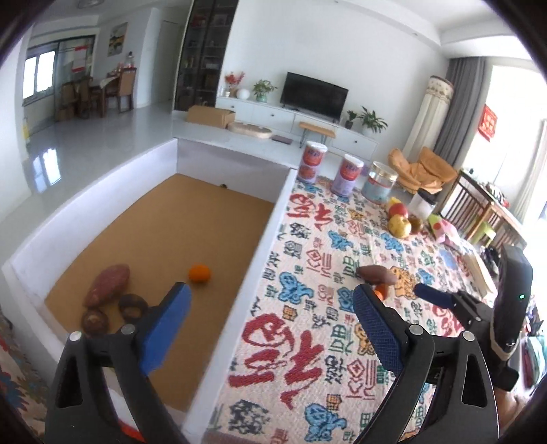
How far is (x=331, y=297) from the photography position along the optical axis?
326mm

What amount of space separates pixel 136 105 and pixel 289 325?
455.8 cm

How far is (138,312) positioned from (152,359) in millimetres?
191

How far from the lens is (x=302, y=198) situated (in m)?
0.55

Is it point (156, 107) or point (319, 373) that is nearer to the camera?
point (319, 373)

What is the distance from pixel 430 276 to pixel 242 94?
307.9 cm

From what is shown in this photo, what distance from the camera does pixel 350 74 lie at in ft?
7.19

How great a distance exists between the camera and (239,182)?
1.558ft

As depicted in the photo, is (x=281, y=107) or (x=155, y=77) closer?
(x=281, y=107)

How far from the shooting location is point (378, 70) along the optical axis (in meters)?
2.03

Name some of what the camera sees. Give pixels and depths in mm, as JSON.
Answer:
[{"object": "white container", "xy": [423, 205], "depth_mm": 554}, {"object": "sweet potato", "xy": [108, 285], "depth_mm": 204}, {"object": "white tray", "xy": [267, 236], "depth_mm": 256}]

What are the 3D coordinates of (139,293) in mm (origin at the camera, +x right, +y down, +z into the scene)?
(-183, 95, 242)

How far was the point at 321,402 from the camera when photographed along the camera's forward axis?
191 mm

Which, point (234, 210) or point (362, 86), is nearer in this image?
point (234, 210)

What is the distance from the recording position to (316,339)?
26.4cm

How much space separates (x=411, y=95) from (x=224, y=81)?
2.75m

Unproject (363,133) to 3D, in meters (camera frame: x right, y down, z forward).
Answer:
(1.299, -1.299, 2.550)

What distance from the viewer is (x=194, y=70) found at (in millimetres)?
2459
